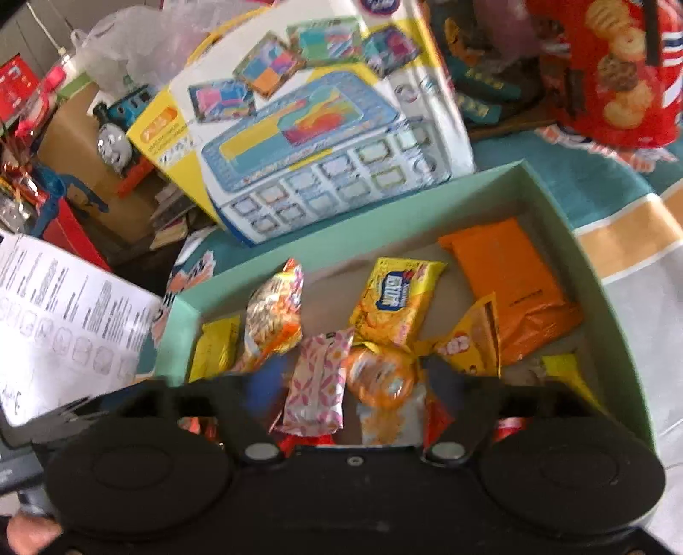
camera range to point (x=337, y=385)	20.7 cm.
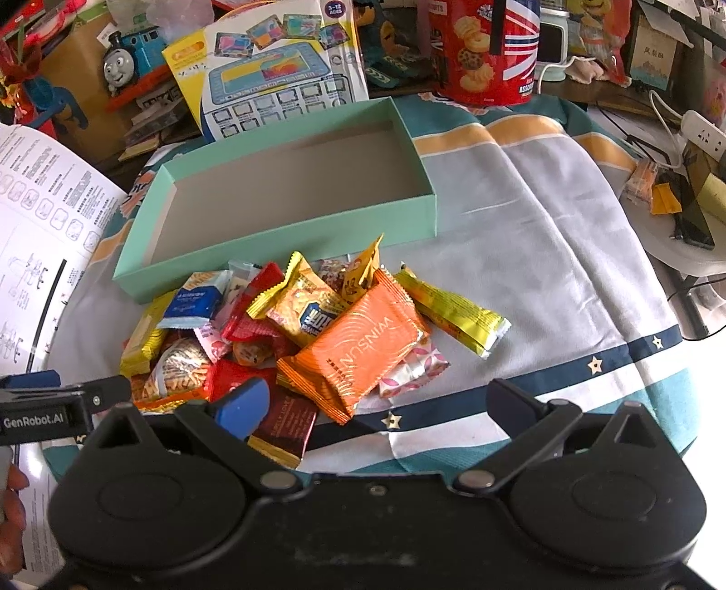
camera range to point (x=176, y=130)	60.2 cm.
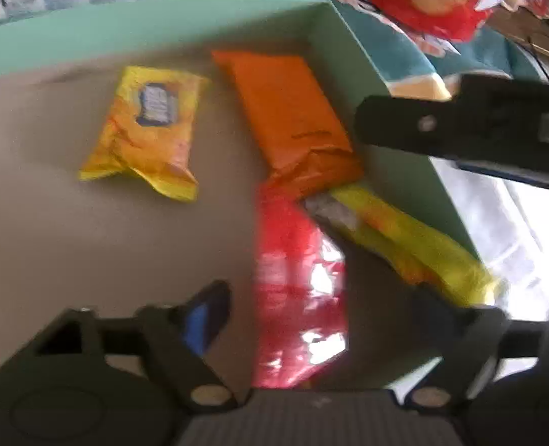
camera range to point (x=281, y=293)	14.2 cm.
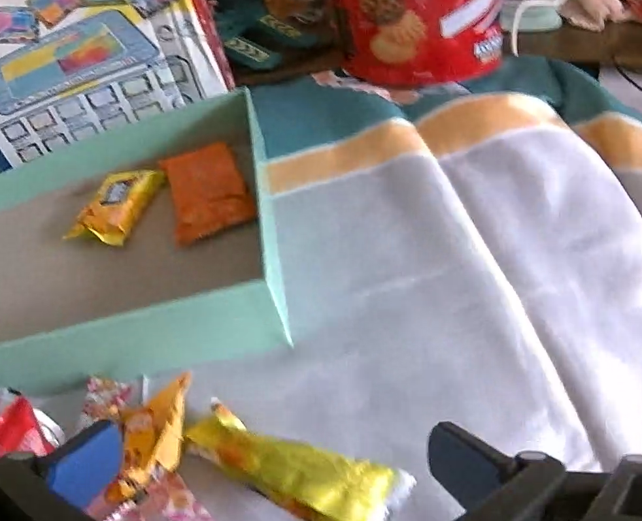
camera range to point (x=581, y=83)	42.0 cm.
